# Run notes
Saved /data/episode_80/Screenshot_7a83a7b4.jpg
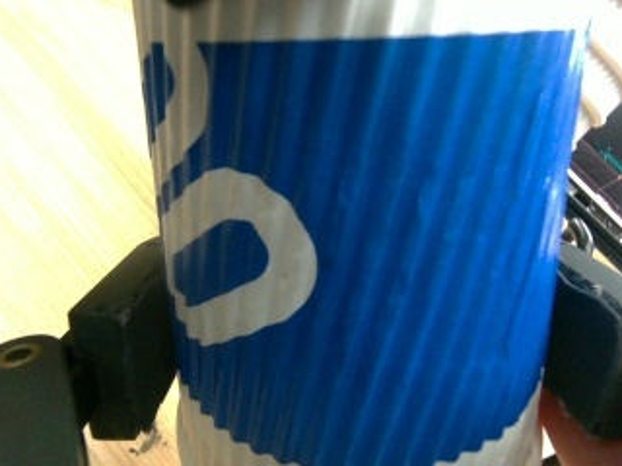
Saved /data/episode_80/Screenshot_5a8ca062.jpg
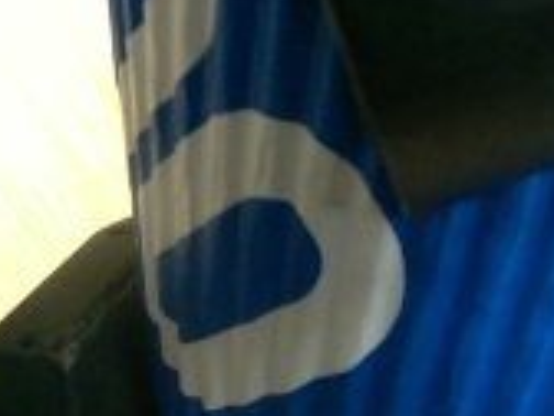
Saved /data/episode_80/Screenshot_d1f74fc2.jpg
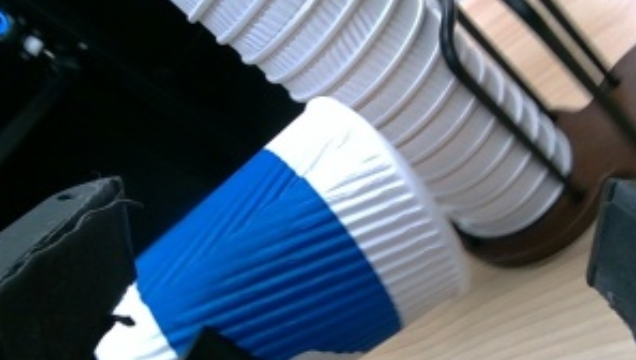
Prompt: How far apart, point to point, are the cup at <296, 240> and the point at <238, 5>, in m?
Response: 0.11

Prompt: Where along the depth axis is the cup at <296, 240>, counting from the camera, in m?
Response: 0.12

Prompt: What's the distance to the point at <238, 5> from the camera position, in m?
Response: 0.19

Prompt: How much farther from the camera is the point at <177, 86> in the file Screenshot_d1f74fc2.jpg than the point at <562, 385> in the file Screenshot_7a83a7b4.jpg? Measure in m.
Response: 1.36

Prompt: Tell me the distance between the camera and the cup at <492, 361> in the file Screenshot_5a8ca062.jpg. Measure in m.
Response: 0.05

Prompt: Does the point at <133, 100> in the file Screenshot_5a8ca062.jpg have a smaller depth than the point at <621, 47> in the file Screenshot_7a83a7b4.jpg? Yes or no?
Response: Yes

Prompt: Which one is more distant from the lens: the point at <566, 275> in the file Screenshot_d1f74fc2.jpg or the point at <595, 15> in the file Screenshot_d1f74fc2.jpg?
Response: point at <595, 15> in the file Screenshot_d1f74fc2.jpg

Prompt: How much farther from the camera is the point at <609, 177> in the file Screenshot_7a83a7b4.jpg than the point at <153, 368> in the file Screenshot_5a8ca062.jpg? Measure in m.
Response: 1.53

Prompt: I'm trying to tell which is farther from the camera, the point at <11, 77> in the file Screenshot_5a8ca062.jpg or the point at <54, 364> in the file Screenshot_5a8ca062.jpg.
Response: point at <11, 77> in the file Screenshot_5a8ca062.jpg

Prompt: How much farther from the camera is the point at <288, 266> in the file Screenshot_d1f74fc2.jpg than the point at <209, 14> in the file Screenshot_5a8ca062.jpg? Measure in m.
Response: 0.07

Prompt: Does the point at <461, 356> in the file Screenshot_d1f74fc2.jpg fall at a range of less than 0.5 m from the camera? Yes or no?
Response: Yes

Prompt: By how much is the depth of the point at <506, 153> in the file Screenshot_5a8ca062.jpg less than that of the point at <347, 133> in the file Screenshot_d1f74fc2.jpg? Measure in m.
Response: 0.08

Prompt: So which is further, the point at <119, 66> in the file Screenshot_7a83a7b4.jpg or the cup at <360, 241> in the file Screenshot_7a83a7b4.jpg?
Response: point at <119, 66> in the file Screenshot_7a83a7b4.jpg

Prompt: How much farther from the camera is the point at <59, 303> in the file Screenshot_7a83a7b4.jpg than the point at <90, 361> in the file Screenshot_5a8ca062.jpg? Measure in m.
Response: 0.08

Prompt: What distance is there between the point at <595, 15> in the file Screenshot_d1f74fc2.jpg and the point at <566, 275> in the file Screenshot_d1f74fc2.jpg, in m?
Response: 0.20

